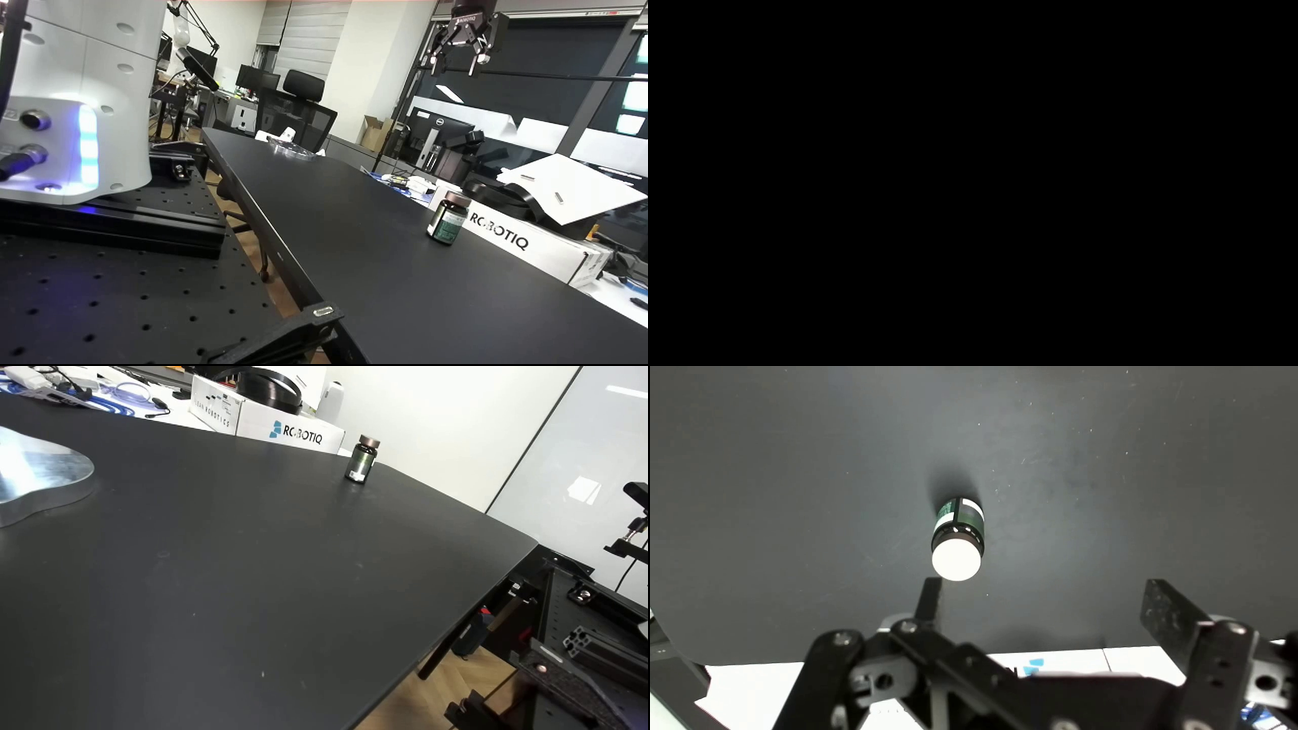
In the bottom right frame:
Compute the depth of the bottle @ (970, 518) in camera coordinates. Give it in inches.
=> 17.7 inches or so.
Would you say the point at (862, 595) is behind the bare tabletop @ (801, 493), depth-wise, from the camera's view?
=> yes
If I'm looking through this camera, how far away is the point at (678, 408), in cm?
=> Roughly 44.4 centimetres.
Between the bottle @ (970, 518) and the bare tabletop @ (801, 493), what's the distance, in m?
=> Somewhere around 0.237 metres.
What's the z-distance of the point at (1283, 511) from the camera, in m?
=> Estimated at 0.513 metres.
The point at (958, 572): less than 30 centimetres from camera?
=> no
